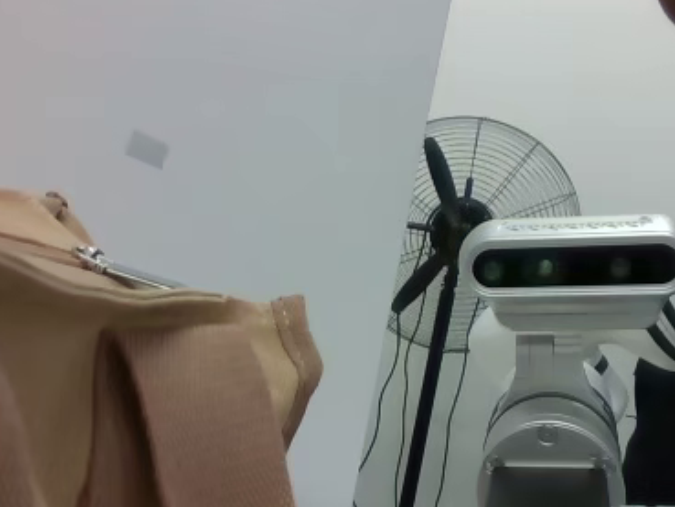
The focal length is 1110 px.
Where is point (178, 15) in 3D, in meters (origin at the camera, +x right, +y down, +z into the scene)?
(-0.120, -0.179, 0.848)

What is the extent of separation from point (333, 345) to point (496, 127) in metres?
1.49

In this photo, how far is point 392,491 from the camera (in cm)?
247.6

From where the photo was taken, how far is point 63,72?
856 mm

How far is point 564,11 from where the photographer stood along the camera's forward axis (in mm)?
2226

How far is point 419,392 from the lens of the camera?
2.42m

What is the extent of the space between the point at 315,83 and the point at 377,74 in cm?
4.7

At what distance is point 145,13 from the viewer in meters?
0.85

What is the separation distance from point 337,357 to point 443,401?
1536 millimetres

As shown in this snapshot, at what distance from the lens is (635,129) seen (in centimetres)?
223.1

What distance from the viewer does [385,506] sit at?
8.140 feet

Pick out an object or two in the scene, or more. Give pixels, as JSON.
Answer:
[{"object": "standing fan", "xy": [485, 213]}]

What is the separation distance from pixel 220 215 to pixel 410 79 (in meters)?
0.18

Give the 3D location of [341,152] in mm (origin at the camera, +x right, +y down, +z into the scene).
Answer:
(3, -76, 845)

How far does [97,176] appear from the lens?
85.7 cm
